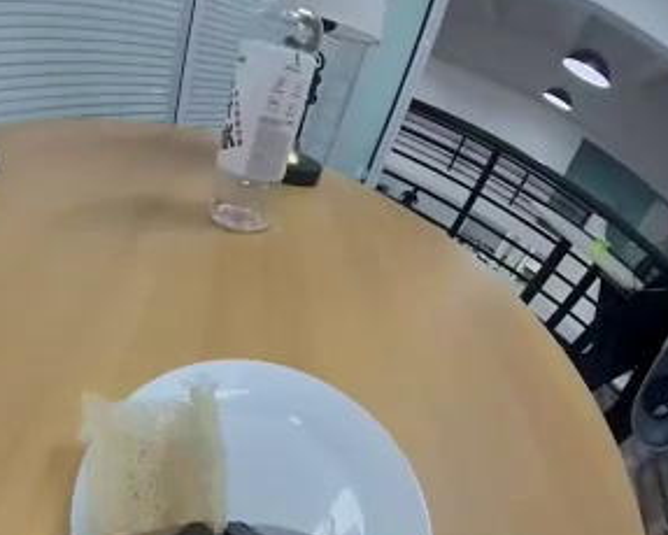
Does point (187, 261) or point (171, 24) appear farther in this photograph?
point (171, 24)

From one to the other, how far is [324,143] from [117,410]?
6.197 feet

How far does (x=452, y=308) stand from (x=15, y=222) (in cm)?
42.4

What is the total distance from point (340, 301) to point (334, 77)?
1.59m

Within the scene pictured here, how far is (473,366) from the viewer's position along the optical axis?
0.30 meters

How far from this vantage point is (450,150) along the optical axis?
3205mm

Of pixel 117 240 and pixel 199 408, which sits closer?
pixel 199 408

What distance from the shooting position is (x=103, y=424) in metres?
0.11

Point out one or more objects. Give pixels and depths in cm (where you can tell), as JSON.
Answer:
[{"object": "white plate", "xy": [303, 464], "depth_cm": 14.9}, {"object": "clear water bottle", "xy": [273, 122]}, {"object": "thin pale yellow sponge", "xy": [150, 459], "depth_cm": 10.3}]

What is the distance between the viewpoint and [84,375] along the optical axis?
0.14 metres

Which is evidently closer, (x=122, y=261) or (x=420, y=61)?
(x=122, y=261)

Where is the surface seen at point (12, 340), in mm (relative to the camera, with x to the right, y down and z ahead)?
(-169, 32, 133)

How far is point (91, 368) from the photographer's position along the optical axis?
0.14 meters

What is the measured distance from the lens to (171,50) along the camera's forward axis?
775 millimetres

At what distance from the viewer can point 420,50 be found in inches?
102.00

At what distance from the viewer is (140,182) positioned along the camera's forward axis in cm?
35.9

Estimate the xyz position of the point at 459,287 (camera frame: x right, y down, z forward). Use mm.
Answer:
(149, 20, 435)

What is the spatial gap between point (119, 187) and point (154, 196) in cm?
4.2
